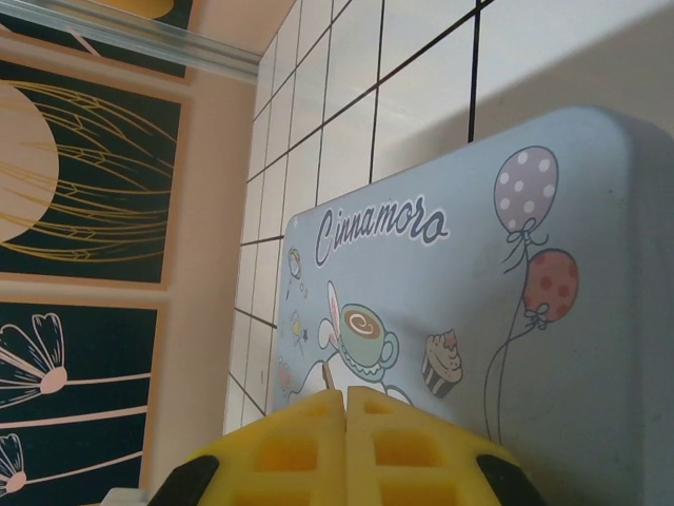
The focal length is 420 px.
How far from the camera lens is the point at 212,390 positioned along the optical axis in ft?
2.326

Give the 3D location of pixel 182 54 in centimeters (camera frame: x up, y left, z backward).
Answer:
(33.9, 25.7, -68.9)

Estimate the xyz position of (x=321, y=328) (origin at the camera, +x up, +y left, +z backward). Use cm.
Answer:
(-2.7, 0.6, -16.1)

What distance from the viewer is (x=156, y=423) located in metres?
0.678

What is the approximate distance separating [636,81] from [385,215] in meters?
0.097

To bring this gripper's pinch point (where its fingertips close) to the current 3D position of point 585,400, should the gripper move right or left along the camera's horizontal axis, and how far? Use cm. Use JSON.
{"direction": "right", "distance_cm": 3.8}

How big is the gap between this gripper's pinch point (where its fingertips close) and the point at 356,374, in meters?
0.040

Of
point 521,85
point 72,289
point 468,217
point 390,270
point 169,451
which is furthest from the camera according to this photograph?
point 169,451

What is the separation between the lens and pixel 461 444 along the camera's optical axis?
6.6 centimetres

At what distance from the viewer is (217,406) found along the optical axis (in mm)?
712

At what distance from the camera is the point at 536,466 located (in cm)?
7.2

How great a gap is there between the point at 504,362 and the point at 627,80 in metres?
0.120

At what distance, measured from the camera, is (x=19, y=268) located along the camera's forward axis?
609 mm

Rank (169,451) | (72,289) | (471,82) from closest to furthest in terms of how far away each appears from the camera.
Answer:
(471,82)
(72,289)
(169,451)

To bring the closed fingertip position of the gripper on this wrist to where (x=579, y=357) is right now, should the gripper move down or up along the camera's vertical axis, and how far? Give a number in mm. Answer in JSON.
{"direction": "up", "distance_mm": 18}

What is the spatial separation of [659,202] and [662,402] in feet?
0.100

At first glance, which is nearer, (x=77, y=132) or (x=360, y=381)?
(x=360, y=381)

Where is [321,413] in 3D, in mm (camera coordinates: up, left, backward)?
(-30, 3, -80)

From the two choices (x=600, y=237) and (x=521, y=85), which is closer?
(x=600, y=237)

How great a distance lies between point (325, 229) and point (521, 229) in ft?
0.309

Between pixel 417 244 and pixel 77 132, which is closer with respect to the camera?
pixel 417 244

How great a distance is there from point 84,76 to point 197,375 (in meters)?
0.512

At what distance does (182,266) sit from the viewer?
2.292 ft

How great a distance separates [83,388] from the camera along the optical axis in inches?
25.15

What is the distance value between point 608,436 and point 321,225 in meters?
0.125

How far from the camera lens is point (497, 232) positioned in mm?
87

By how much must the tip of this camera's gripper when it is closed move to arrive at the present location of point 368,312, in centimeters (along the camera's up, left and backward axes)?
(1.7, -0.8, -3.7)
